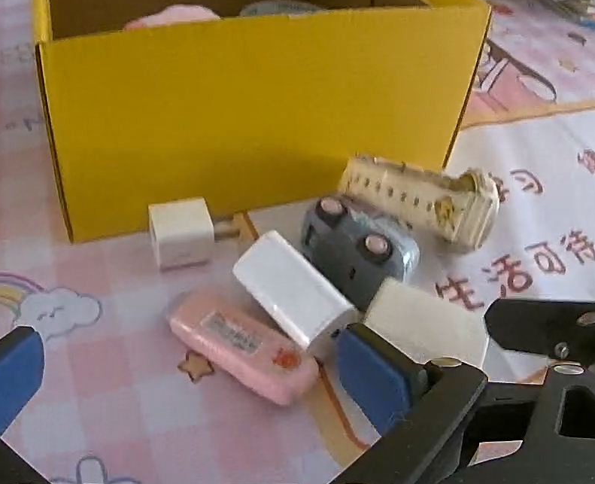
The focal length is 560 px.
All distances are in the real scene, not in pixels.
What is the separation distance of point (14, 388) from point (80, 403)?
12.2 cm

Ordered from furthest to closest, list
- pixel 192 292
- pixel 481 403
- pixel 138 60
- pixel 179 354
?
pixel 192 292 > pixel 179 354 > pixel 138 60 > pixel 481 403

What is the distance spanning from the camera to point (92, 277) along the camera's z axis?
0.267 metres

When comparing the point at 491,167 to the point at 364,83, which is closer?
the point at 364,83

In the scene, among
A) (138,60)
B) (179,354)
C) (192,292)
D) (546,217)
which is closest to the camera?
(138,60)

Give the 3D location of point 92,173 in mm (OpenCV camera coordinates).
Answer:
(-96, -32, 251)

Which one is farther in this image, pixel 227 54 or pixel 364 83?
pixel 364 83

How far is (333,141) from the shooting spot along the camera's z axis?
301mm

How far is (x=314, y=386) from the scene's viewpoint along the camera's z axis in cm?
24.5

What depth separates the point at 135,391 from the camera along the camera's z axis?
22.9 centimetres

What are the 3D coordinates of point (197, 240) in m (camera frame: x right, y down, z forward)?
(-0.048, -0.001, 0.269)

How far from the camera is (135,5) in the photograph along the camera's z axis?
1.311 feet

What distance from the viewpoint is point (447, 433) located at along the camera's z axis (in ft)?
0.262

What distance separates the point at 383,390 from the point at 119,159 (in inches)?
7.29

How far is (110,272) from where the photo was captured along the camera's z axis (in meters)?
0.271

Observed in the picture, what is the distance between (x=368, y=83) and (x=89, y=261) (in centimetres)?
17.0

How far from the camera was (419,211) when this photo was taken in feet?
0.876

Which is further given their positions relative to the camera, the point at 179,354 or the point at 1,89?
the point at 1,89

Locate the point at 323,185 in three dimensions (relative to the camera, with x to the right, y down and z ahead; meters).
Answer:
(0.015, -0.032, 0.322)

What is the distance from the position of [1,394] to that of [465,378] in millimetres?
91

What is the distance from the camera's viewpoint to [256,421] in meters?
0.229

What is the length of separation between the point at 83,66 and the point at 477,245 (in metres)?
0.208

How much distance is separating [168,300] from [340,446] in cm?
10.7
